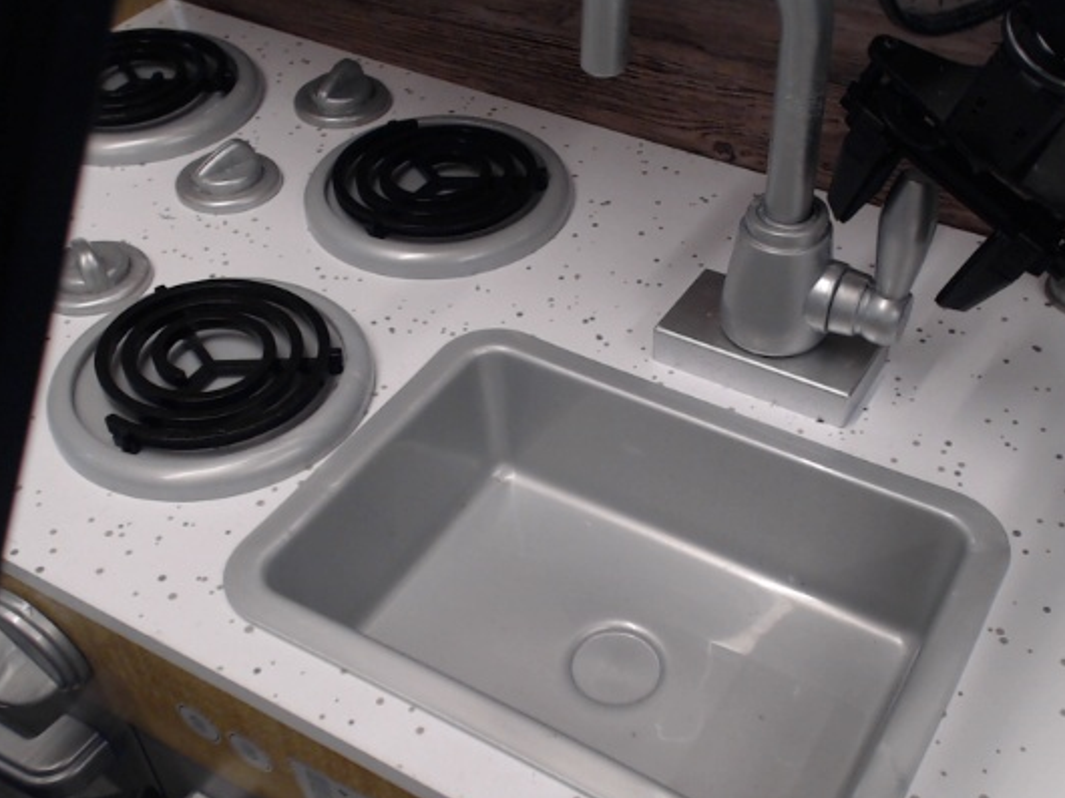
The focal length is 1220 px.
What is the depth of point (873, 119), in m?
0.425
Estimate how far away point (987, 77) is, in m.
0.388
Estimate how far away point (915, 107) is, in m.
0.435
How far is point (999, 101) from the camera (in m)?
0.391
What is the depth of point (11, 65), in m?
0.126
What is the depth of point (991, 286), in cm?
43.8
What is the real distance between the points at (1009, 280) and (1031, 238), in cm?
1.9
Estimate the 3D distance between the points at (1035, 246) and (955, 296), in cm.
4.3
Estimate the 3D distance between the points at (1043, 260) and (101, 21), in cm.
36.4
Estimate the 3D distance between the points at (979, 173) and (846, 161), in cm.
4.7
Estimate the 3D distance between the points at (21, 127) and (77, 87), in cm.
0.7
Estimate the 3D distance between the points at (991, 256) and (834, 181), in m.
0.065
